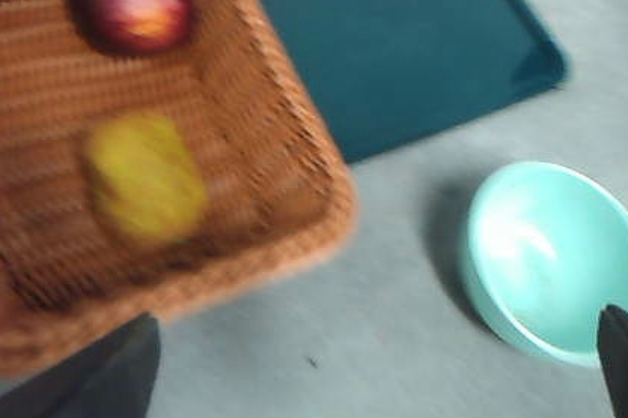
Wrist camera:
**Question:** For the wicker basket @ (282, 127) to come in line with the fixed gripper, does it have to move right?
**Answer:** Yes.

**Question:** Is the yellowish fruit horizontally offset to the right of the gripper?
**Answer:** No.

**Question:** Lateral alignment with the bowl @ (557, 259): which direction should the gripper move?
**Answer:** Right.

